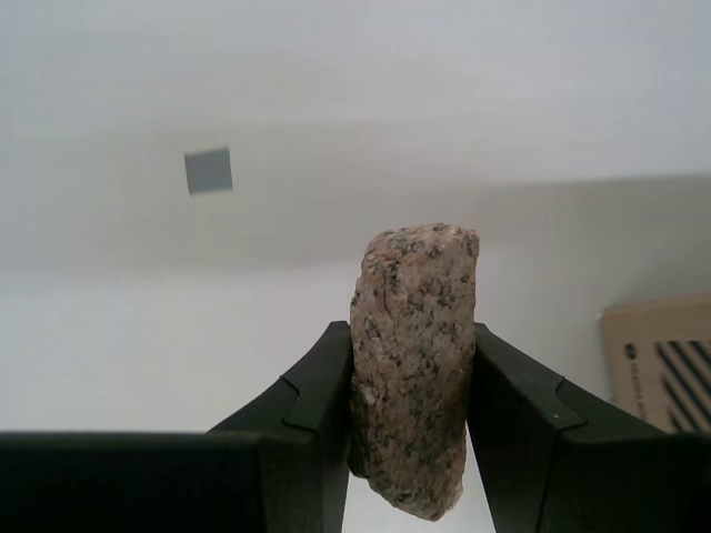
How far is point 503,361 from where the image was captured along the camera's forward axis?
8.2 centimetres

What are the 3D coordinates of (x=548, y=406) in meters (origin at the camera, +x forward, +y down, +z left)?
(0.065, 0.020, -0.027)

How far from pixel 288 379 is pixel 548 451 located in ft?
0.136

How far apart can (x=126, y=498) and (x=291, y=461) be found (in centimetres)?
1.6

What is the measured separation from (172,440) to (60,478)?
10 mm

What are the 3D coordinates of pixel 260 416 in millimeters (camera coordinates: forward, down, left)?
(62, 21, 15)

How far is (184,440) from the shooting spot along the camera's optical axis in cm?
3.5

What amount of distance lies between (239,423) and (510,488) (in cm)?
4.7

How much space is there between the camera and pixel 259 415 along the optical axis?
6.2cm

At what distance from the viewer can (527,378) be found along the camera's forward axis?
75 millimetres

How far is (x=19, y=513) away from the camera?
0.038 metres

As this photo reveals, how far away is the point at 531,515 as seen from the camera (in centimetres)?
6.7

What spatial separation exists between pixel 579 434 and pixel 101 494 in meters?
0.054

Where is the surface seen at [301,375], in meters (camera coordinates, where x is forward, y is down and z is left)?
(0.076, 0.018, 0.011)

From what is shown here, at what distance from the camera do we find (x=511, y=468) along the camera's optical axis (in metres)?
0.073

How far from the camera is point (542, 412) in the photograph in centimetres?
6.4

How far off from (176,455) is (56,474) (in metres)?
0.011

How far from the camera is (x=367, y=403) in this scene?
0.260 feet
